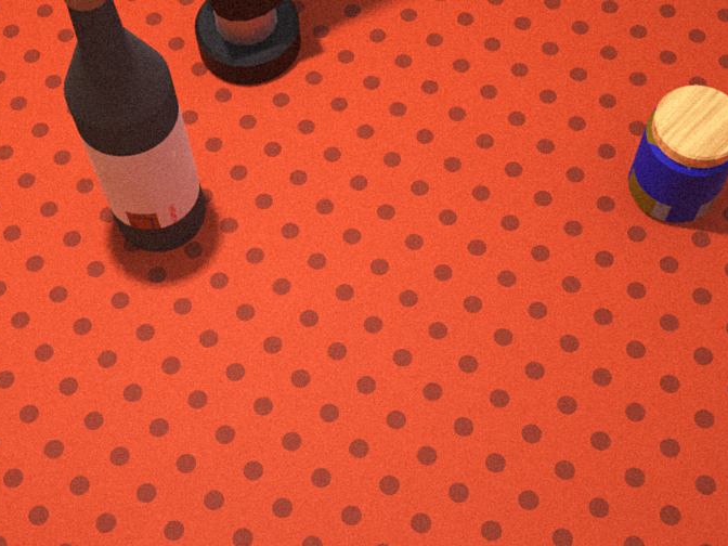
Query: depth of the point at 77,469
[metres] Reply in plain English.
Result: It's 0.893 m away.
Query: How much distance separates the camera from the jar near 686,153? [metres] Reply in plain English.
Result: It's about 0.894 m away.
Query: What distance is the point at 714,388 from the camera at? [metres] Reply in plain English.
Result: Approximately 0.917 m.
Query: If I'm looking through this camera, how far away is the point at 66,42? [metres] Reply in plain English.
Result: 1.072 m, roughly.
Query: So how far away from us is the point at 655,217 in this picture? [metres] Reply in plain English.
Result: Looks like 0.976 m.
Query: how far away is the point at 61,112 from the camera in this shot
[metres] Reply in plain English.
Result: About 1.038 m from the camera.
Query: Quick one: depth of the point at 196,209? [metres] Reply in plain English.
Result: It's about 0.959 m away.
